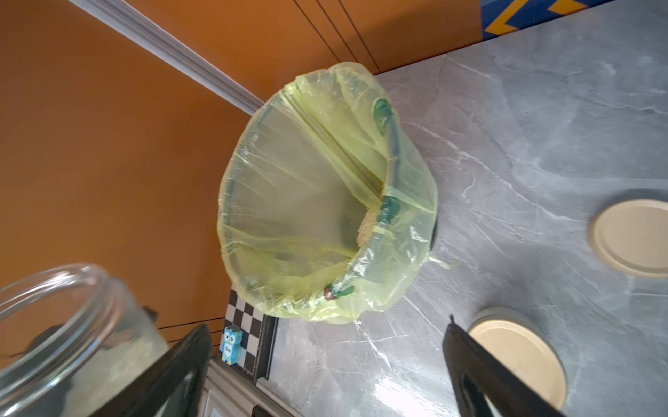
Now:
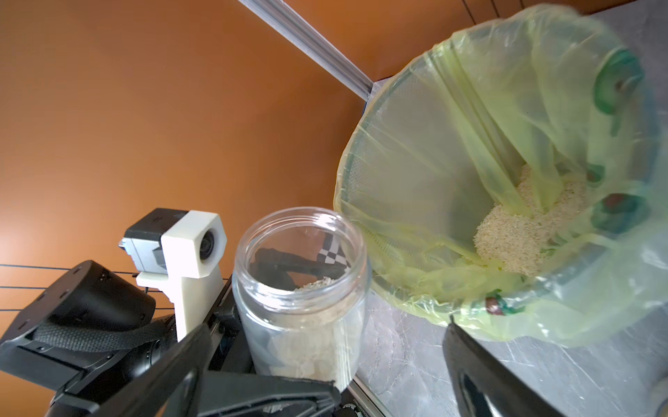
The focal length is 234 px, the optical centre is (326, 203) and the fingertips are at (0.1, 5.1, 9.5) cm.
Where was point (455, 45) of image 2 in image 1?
[299, 86]
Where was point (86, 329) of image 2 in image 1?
out of view
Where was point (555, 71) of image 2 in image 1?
[356, 110]
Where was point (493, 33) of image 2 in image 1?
[319, 80]
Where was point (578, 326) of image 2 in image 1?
[388, 294]
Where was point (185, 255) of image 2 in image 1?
out of view
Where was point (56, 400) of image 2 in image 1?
out of view
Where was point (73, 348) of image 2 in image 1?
out of view
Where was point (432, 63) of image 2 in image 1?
[287, 99]
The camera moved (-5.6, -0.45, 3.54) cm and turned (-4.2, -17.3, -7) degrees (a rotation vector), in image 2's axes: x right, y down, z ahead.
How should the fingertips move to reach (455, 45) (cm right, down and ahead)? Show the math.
Match in image 1: (299, 86)
Lens distortion: small
Without the rotation = (299, 86) rotated by (4.2, 17.3, 7) degrees = (387, 63)
Shift in x = 387 - 455 = -68 px
Pixels from centre = 387 - 326 = 61 px
Depth = (focal length * move right - pixels from centre * move ahead) / shift = (234 * (-5.6) - 61 * 3.54) / (-68) = (-1310.4 - 215.94) / (-68) = -1526.34 / (-68) = 22.4 cm
Right of the camera ~ 12.3 cm
Down from the camera ~ -14.1 cm
From the fingertips = (right, down, depth) - fingertips = (12.3, -14.1, 22.4) - (0.1, 5.1, 9.5) = (12.2, -19.2, 12.9) cm
Between the fingers? no
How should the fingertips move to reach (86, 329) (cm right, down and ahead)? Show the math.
Match in image 1: out of view, so can't triangulate
Depth by eye ~ 15.8 cm
Right of the camera ~ -16.3 cm
Down from the camera ~ 7.9 cm
From the fingertips = (right, down, depth) - fingertips = (-16.3, 7.9, 15.8) - (0.1, 5.1, 9.5) = (-16.4, 2.8, 6.3) cm
Between the fingers? no
